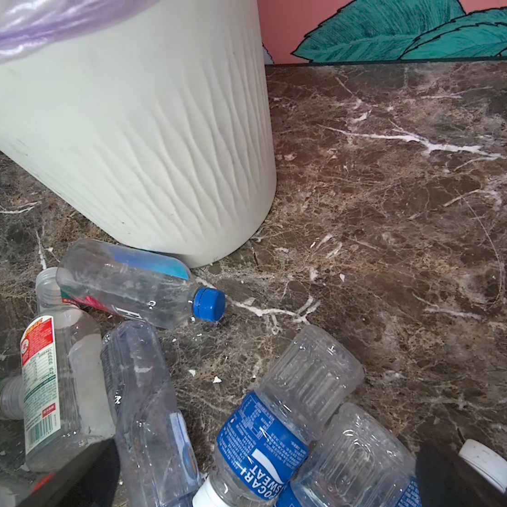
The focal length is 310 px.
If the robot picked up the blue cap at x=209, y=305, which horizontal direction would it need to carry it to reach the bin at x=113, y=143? left
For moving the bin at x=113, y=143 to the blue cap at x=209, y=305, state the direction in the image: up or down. down
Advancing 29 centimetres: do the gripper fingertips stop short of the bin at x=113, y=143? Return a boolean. False
